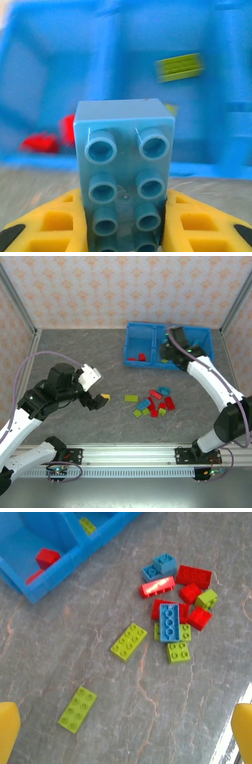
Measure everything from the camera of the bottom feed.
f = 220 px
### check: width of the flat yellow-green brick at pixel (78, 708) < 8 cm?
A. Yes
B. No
A

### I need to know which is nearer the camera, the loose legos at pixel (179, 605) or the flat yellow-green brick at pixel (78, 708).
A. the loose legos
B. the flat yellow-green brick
B

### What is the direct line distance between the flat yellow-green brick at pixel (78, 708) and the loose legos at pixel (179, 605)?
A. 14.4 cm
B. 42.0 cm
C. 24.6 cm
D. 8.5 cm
C

